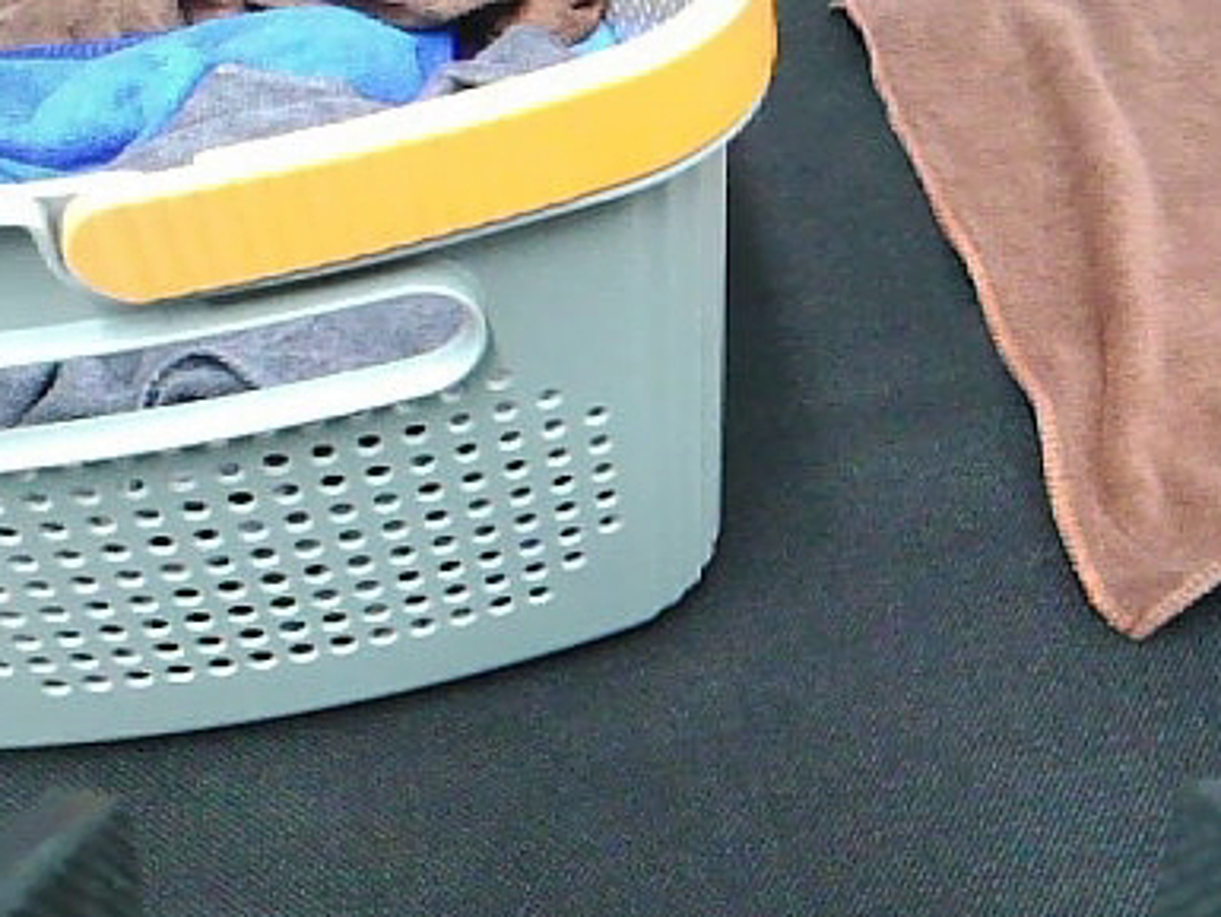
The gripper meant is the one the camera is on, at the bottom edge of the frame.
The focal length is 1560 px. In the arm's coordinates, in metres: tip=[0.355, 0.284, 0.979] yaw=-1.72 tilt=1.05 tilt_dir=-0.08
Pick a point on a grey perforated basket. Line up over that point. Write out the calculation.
Grey perforated basket: pixel (274, 401)
Where the gripper would land: below the image
Error right in the image ≈ -0.090 m
Error up in the image ≈ 0.172 m
Image right, in the arm's axes = (cos(yaw), sin(yaw)) = (cos(-1.72), sin(-1.72)) = (-0.149, -0.989)
Image up, in the arm's axes = (-sin(yaw), cos(yaw)) = (0.989, -0.149)
Move = error right * image right + error up * image up = -0.090 * (-0.149, -0.989) + 0.172 * (0.989, -0.149) = (0.184, 0.063) m
Target = tip + move = (0.355, 0.284) + (0.184, 0.063) = (0.539, 0.347) m
Distance to move = sqrt(0.184^2 + 0.063^2) = 0.194 m
Lined up before the move (within 0.02 m)? 0.194 >= 0.02, so no
